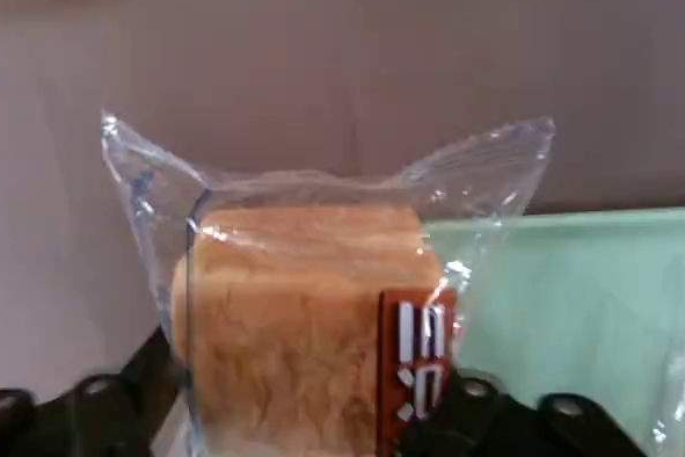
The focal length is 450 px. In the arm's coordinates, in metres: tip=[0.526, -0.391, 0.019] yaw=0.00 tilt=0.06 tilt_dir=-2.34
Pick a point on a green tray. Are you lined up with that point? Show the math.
Green tray: at (582, 300)
Going straight down, the gripper lands at: (301, 330)
Offset right in the image ≈ 0.104 m
Offset up in the image ≈ 0.005 m
Image right, in the arm's axes = (cos(yaw), sin(yaw)) = (cos(0.00), sin(0.00)) = (1.000, 0.000)
Image up, in the arm's axes = (-sin(yaw), cos(yaw)) = (0.000, 1.000)
Move = offset right · image right + offset up · image up = 0.104 · (1.000, 0.000) + 0.005 · (0.000, 1.000) = (0.104, 0.005) m
Target = tip + move = (0.526, -0.391) + (0.104, 0.005) = (0.630, -0.386) m
Distance to move = √(0.104² + 0.005²) = 0.104 m
Lined up (within 0.02 m)? 0.104 ≥ 0.02, so no
